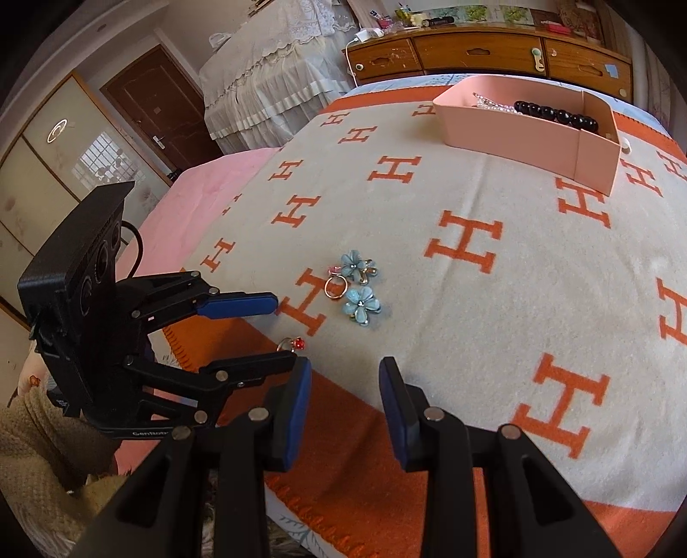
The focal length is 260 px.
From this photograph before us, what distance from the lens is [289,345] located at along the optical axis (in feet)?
0.578

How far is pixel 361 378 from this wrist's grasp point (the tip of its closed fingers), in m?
0.019

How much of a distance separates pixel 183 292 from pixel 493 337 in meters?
0.204

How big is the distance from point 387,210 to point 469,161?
93mm

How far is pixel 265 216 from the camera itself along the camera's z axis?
0.933ft

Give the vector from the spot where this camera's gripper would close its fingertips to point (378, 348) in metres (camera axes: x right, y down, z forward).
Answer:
(0.018, -0.006, 0.019)

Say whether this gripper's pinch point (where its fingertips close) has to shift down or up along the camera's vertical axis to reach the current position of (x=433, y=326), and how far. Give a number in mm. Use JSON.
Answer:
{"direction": "up", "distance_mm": 19}

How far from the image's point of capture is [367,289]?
0.154 meters

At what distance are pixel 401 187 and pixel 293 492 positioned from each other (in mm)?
240

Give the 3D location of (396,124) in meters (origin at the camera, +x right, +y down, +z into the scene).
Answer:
(0.067, -0.221, 0.282)

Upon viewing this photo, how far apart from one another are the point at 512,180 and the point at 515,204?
0.099ft

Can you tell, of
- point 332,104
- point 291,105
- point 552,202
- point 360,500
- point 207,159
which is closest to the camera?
point 360,500

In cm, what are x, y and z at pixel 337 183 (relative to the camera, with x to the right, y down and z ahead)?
(-0.7, -11.7, 25.6)

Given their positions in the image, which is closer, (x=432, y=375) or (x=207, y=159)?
(x=432, y=375)

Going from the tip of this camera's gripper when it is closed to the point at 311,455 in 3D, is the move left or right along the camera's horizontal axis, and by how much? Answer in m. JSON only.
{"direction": "left", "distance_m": 0.020}

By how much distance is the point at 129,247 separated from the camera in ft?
4.137

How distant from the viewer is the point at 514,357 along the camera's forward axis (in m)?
0.111

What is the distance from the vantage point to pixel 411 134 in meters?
0.255

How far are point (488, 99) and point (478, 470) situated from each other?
14.50 inches

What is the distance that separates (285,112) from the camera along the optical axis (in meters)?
1.213

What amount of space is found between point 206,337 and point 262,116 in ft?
5.329

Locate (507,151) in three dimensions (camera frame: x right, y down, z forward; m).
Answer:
(0.143, -0.127, 0.172)

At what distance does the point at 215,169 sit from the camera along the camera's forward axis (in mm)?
1028

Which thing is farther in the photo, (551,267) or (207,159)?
(207,159)

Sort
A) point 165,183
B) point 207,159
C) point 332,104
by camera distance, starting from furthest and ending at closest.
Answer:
point 207,159 > point 165,183 > point 332,104

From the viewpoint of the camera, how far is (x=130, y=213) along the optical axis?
5.953 feet

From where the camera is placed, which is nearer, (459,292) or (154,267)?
(459,292)
